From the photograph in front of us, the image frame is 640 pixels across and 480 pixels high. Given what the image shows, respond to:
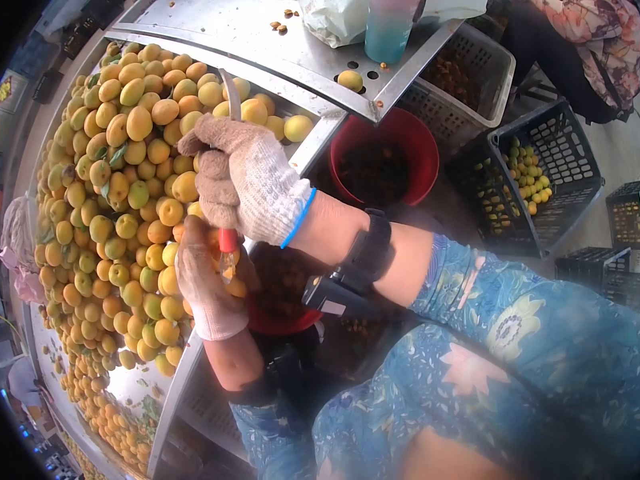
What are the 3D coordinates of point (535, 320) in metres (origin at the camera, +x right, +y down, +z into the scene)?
(0.151, 0.060, 0.119)

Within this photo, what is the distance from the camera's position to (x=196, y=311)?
0.217 metres

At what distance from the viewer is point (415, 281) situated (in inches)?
8.08

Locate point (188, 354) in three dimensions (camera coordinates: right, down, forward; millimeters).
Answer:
(-216, 181, 326)

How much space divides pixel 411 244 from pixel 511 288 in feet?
0.327

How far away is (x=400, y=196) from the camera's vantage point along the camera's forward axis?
2.199 ft

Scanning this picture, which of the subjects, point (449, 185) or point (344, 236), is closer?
point (344, 236)

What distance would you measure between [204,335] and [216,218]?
0.122 m

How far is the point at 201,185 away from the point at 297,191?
88 millimetres

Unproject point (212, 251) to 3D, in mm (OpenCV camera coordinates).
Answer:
(-108, 11, 232)

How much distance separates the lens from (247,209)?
0.192m

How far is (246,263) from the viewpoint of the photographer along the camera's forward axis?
10.02 inches

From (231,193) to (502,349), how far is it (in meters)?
0.249

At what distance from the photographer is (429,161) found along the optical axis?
530mm

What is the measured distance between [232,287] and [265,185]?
0.370 feet

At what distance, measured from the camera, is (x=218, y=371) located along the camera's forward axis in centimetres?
23.5

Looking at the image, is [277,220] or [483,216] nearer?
[277,220]

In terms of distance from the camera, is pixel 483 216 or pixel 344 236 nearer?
pixel 344 236

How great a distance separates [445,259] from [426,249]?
21 millimetres

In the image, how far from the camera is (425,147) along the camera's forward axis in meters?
0.530

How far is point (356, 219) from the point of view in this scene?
0.674 feet
